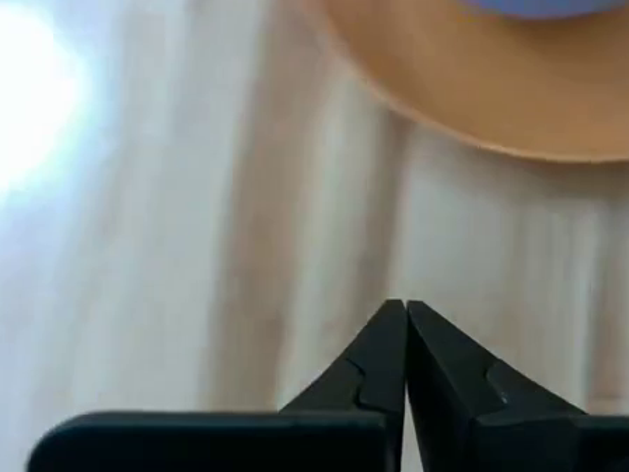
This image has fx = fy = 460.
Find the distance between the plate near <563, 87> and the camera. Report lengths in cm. ~19.9 cm
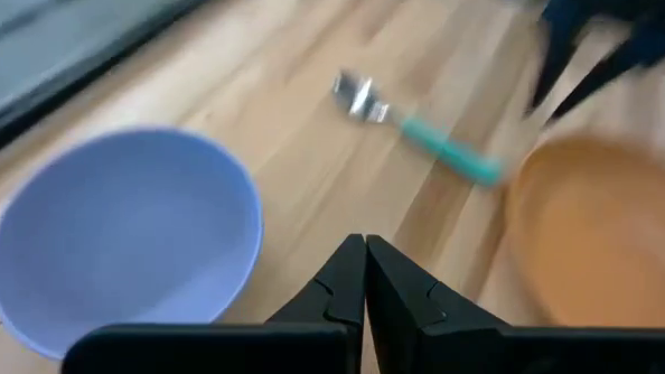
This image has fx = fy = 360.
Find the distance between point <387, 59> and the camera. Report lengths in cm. ~43.5 cm
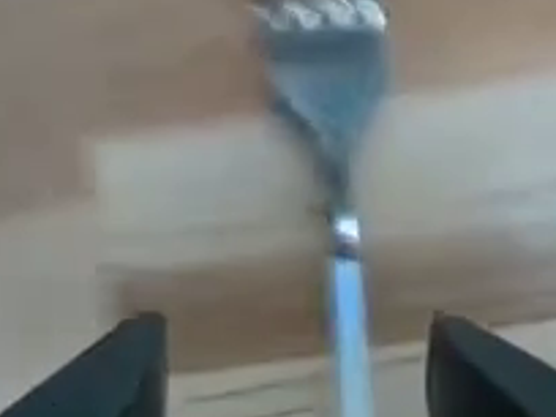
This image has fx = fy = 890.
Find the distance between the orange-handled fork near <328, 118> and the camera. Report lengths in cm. ~16.4 cm
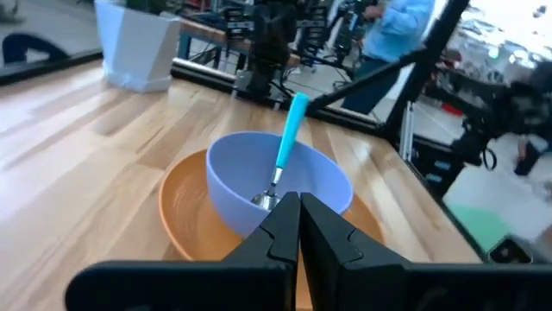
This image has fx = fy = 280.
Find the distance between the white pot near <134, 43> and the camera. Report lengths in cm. ~51.4 cm
